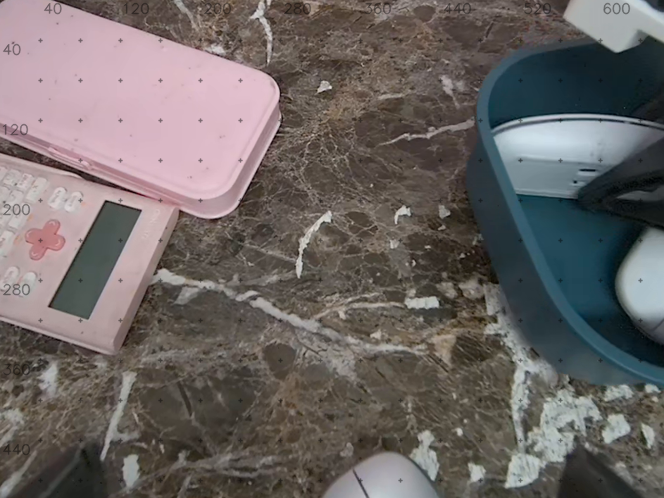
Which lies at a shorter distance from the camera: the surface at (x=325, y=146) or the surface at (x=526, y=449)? The surface at (x=526, y=449)
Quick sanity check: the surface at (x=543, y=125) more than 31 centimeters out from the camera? No
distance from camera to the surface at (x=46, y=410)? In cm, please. About 23.3 centimeters
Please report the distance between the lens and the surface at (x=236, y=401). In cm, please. About 23.7 centimeters
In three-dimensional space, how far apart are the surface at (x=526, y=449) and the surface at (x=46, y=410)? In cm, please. About 22.9 centimeters
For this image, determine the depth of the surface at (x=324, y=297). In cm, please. About 25.8 centimeters
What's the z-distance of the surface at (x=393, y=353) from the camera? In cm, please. About 24.8 centimeters
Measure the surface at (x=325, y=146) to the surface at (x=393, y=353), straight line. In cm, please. About 12.5 centimeters
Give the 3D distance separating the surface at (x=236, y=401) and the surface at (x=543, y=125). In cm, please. About 20.2 centimeters
